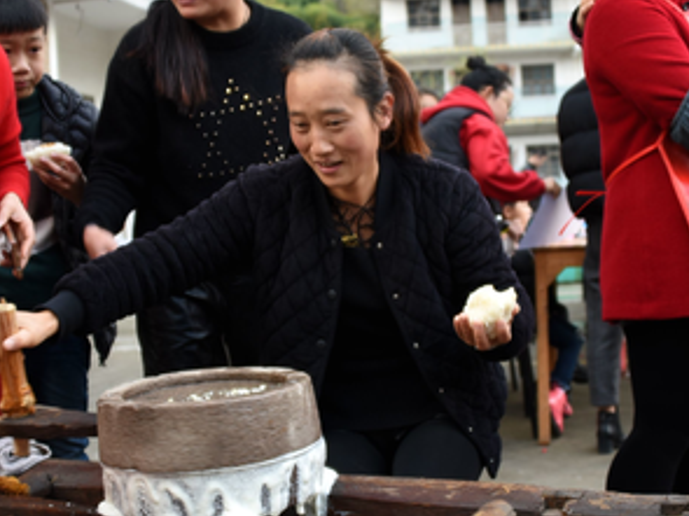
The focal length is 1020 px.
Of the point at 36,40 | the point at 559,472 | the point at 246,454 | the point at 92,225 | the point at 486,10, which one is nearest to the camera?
the point at 246,454

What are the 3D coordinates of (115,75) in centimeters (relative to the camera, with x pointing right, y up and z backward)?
(-69, 55, -311)

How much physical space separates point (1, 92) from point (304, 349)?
43.4 inches

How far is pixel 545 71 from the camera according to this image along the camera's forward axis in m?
35.9

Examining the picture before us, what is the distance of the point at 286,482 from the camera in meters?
1.83

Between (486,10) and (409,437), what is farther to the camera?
(486,10)

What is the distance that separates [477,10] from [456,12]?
2.63 feet

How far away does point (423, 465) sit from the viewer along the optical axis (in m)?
2.35

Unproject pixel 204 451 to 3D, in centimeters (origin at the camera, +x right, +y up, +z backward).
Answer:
(-24, -33, -175)

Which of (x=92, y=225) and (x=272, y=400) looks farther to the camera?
(x=92, y=225)

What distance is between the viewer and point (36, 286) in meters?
3.35

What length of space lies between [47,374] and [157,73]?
41.9 inches

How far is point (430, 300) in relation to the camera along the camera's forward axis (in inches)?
96.9

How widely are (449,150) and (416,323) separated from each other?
357cm

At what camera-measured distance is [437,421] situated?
246 cm

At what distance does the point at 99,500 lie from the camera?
2074 millimetres

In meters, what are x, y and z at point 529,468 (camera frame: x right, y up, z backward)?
(0.89, -1.02, -4.91)

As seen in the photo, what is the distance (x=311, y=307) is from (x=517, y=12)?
35.0 metres

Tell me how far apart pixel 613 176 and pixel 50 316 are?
1.51 metres

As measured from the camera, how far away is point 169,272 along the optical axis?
2534mm

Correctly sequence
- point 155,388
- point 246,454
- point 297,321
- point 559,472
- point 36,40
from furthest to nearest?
point 559,472, point 36,40, point 297,321, point 155,388, point 246,454

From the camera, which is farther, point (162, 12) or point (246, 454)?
point (162, 12)

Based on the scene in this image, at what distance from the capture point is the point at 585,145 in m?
4.97
